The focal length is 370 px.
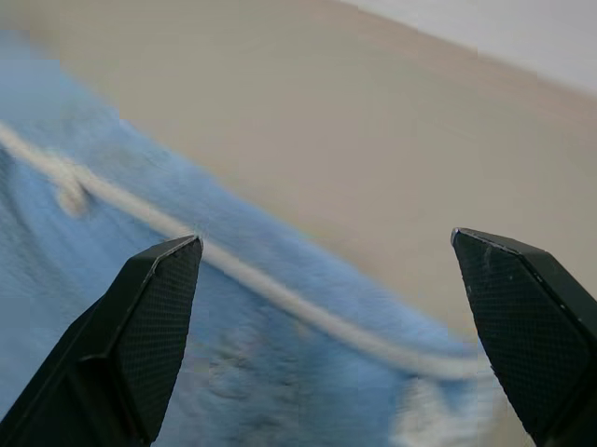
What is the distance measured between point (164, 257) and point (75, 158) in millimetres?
150

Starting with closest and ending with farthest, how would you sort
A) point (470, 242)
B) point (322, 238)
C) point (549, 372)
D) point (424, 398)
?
point (549, 372) → point (470, 242) → point (424, 398) → point (322, 238)

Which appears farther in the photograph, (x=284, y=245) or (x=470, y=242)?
(x=284, y=245)

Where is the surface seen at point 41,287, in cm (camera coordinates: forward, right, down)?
(14.2, -9.9, 2.5)

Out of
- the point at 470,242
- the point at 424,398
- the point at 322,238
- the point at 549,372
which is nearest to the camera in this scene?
the point at 549,372

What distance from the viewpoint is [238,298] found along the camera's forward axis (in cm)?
15.5

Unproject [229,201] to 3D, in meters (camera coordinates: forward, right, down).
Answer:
(0.193, -0.034, -0.011)

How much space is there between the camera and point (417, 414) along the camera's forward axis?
0.131 m

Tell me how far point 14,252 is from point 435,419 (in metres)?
0.177

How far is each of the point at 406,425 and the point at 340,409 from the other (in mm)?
24

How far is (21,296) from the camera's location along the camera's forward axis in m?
0.138

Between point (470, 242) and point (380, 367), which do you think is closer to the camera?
point (470, 242)

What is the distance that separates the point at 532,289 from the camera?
0.228 ft

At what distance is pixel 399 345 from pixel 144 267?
0.111m

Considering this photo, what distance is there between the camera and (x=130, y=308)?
6.4cm

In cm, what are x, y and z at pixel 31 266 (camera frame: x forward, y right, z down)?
(14.8, -10.7, 1.8)

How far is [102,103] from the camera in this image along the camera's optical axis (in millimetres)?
234

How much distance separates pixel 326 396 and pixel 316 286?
0.045 metres

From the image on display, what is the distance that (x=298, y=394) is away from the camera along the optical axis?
0.132 meters

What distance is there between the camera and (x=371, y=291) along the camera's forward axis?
0.165 m

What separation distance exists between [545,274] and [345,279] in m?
0.102

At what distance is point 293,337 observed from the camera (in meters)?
0.147

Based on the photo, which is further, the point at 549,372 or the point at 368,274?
the point at 368,274
